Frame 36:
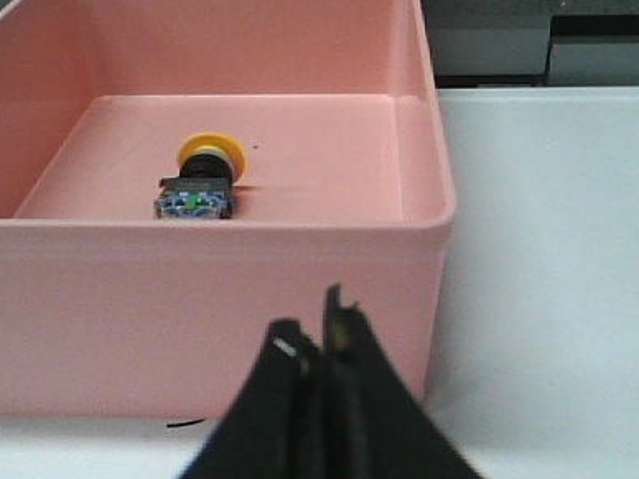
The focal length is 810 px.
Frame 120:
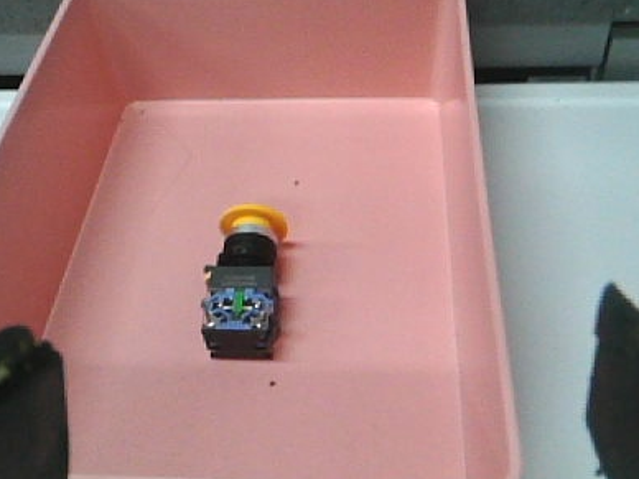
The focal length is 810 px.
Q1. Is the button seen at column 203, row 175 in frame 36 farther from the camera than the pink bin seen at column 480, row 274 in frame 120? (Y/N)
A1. Y

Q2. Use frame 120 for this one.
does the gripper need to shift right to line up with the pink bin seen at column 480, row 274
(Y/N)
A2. Y

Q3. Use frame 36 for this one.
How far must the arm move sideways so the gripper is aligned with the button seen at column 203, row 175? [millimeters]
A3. left 59 millimeters

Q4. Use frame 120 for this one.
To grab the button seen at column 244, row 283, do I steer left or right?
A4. left

